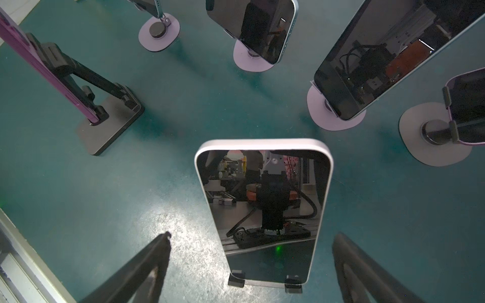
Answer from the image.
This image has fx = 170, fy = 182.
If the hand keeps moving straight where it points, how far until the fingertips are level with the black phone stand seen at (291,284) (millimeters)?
25
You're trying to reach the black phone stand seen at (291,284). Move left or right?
right
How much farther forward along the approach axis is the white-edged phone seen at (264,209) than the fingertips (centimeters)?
2
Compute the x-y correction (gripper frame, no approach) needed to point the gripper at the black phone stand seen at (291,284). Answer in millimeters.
38 to the right, 92 down
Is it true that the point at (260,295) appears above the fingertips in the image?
no
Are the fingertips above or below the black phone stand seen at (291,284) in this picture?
above
